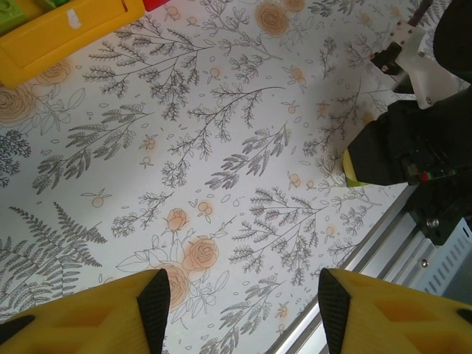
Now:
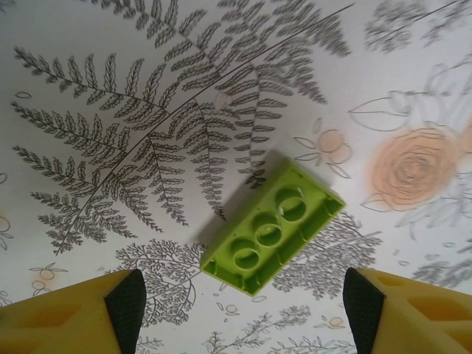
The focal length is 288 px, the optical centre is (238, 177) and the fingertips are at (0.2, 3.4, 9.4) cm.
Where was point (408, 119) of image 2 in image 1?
[149, 262]
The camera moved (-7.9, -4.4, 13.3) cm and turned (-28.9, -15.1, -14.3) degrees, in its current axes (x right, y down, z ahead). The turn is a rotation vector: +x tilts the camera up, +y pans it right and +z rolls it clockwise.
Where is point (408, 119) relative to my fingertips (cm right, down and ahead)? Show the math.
Match in image 1: (149, 262)
Lens distortion: small
With the camera's turn undone = (149, 262) rotated by (28.9, 15.1, 14.3) degrees = (229, 99)
Disparity in x = 229 - 408 = -179 px
Pixels from centre = 229 - 238 = -9 px
Depth = (focal length · move right - pixels from centre · move ahead) / disparity = (288 · (-7.9) - (-9) · 13.3) / (-179) = (-2275.2 - (-119.7)) / (-179) = -2155.5 / (-179) = 12.0 cm
Right of the camera = (x - centre x) · depth / focal length = (408 - 238) · 12.0 / 288 = 7.1 cm
Down from the camera = (y - centre y) · depth / focal length = (119 - 177) · 12.0 / 288 = -2.4 cm
From the fingertips = (right, down, depth) - fingertips = (7.1, -2.4, 12.0) - (0.2, 3.4, 9.4) = (6.9, -5.8, 2.6) cm
Between the fingers? no
